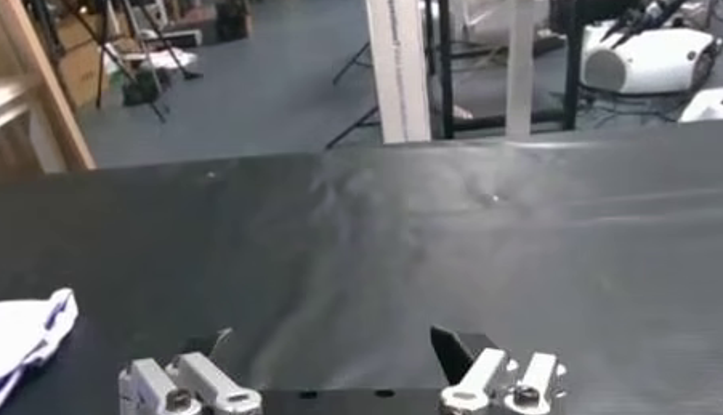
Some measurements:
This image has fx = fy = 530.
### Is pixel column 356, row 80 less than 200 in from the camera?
yes

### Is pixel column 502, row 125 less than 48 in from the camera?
no

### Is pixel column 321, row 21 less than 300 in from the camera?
yes

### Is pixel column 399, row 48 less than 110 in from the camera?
yes

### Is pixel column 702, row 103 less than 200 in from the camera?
yes

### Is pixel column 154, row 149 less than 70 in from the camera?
no

